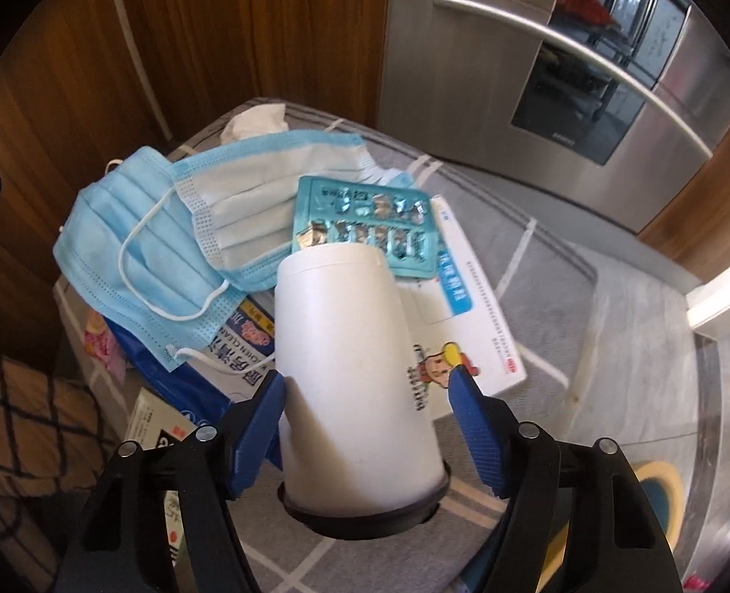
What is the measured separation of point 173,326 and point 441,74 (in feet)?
1.417

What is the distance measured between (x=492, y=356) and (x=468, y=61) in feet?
1.245

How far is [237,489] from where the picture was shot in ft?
0.208

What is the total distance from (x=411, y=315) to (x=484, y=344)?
0.053 meters

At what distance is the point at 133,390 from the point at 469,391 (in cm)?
25.1

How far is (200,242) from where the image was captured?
0.137m

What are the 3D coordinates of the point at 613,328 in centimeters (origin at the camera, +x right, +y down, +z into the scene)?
(53.5, 6.8, 46.6)

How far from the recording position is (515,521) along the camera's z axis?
4.2 centimetres

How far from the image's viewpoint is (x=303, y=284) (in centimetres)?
13.4

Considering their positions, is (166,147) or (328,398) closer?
(328,398)

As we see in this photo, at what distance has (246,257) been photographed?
0.519 feet

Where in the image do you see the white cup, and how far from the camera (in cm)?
[358, 366], 12.1 cm

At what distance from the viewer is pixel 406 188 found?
0.691ft

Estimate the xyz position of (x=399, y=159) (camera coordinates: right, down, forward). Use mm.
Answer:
(36, -142, 282)

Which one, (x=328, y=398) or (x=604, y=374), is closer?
(x=328, y=398)

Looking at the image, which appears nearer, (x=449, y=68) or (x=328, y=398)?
(x=328, y=398)

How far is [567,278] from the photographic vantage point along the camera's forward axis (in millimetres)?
234

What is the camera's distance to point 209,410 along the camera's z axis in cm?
14.2
